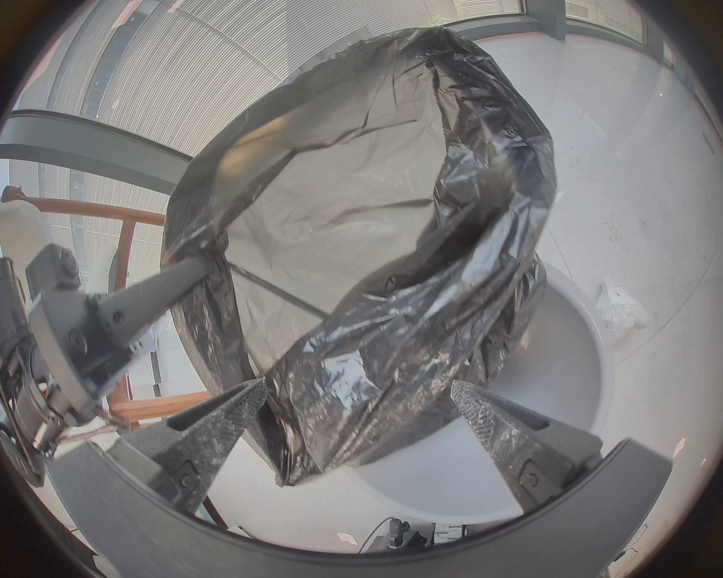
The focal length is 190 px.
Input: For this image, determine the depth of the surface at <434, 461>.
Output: ~6.6in
